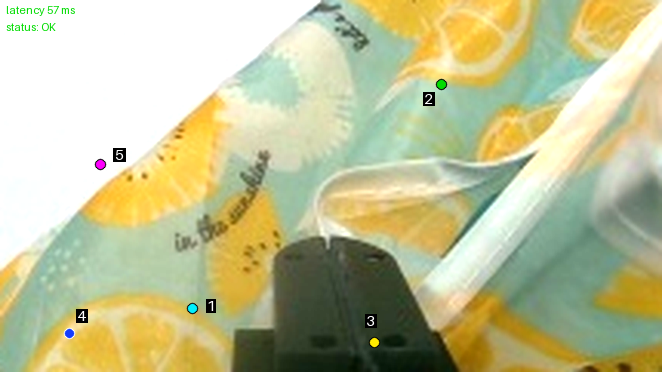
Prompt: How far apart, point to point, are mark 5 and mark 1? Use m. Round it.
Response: Roughly 0.18 m.

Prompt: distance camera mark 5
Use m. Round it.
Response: Roughly 0.31 m.

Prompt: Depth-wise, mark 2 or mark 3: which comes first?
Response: Mark 3.

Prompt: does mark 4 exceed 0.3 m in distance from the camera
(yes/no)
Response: No.

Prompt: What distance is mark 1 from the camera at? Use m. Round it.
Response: Roughly 0.16 m.

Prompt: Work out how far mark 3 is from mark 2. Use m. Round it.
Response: Roughly 0.11 m.

